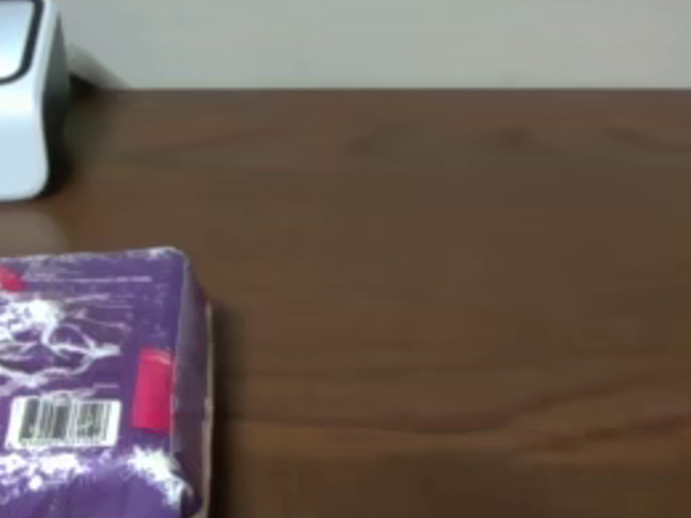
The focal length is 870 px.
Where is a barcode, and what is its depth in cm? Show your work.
Location: (54, 423)
Endpoints: (11, 422), (118, 422)
Size in the image = 118 − 11 = 107 px
Actual size ≈ 3.1 cm
Depth = focal length × actual size ÷ size in the image = 870 × 3.1 ÷ 107 = 25.2 cm
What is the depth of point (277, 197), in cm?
47.9
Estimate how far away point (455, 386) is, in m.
0.347
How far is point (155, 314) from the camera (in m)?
0.303
